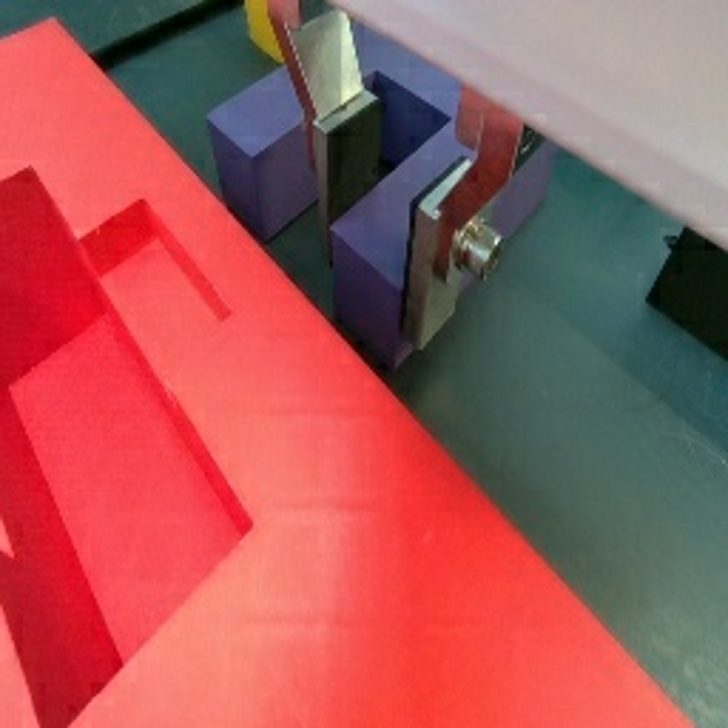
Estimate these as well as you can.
Point (x=152, y=27) sits deeper in the scene than point (x=456, y=342), by 102mm.
Point (x=672, y=220) sits 186mm from the camera.
Of point (x=78, y=166) and point (x=470, y=533), the more distant from the viewpoint is point (x=78, y=166).
A string stretched from point (x=672, y=220) to point (x=470, y=533) would measure 176mm.
The depth of point (x=180, y=629) is 65mm.
Point (x=27, y=314) sits 135mm from the camera.
Measured in 3D, the distance from point (x=456, y=342) to point (x=78, y=166) is 121mm.
